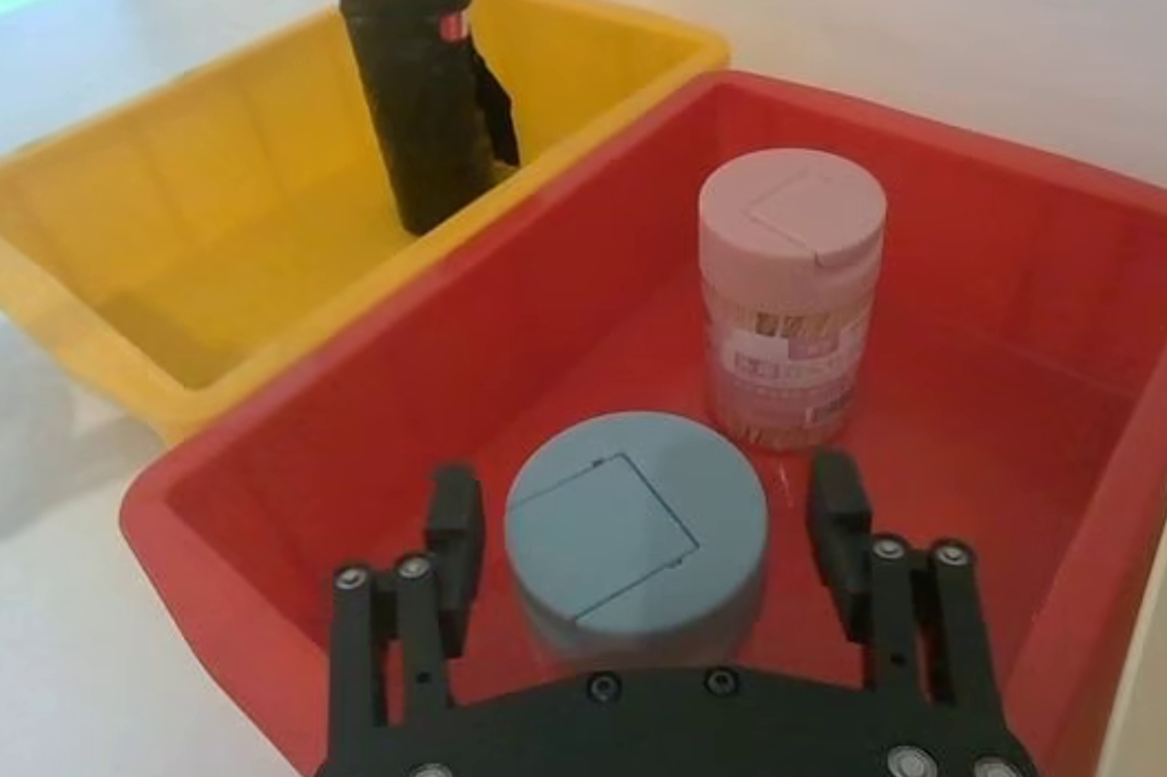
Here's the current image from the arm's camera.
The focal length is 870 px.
Not the length, the width: how wide is the pink jar at column 789, row 293? 0.045 m
Which would the camera see as farther away: the red bin or the blue-lidded jar at column 634, row 536? The red bin
Actual length of the pink jar at column 789, row 293, please. 0.089 m
Which one is less deep in the scene, the garbage bag or the pink jar at column 789, row 293? The pink jar
